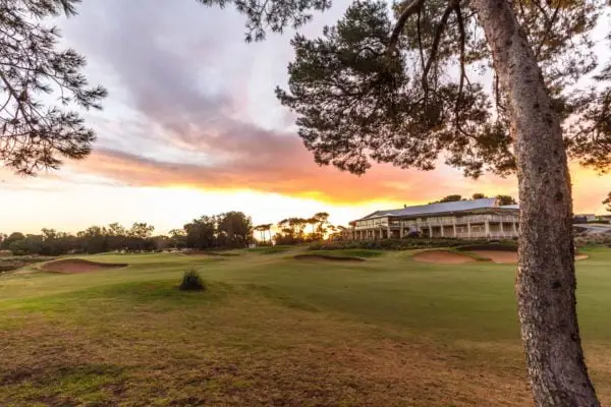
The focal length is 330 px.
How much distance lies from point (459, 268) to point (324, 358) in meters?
16.3

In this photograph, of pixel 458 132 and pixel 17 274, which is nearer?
pixel 458 132

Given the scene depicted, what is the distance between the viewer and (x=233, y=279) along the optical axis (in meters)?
13.3

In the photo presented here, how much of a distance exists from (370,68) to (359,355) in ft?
19.6

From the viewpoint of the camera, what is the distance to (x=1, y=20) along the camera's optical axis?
5.49 meters

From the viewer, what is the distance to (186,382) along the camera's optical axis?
3.71 meters

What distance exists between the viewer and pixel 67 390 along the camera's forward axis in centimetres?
350

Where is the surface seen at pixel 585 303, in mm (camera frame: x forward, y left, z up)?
(9289, -7808, -2802)

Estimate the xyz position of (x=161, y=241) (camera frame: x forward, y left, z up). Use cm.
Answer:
(7231, 3133, -830)

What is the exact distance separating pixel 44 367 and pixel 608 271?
22456mm

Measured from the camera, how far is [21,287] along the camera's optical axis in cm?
1290

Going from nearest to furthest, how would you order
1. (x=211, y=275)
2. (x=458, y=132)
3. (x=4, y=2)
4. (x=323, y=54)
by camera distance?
(x=4, y=2), (x=323, y=54), (x=458, y=132), (x=211, y=275)

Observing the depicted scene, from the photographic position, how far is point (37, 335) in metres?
5.33

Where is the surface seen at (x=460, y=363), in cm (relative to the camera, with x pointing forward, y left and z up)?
(519, -242, -250)

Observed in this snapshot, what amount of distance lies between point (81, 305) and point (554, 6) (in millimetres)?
12586

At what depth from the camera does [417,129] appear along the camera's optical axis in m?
9.35

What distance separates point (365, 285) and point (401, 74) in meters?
7.78

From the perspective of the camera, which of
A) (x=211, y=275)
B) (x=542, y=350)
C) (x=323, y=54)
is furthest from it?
(x=211, y=275)

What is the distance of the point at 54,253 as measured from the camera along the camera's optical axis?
2312 inches

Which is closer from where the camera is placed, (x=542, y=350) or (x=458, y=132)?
(x=542, y=350)

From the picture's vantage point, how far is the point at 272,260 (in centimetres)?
2355

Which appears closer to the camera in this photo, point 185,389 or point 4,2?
point 185,389

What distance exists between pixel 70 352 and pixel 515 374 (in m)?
6.28
